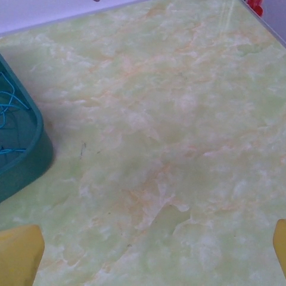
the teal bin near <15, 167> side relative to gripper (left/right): left
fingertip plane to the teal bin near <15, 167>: 129 mm
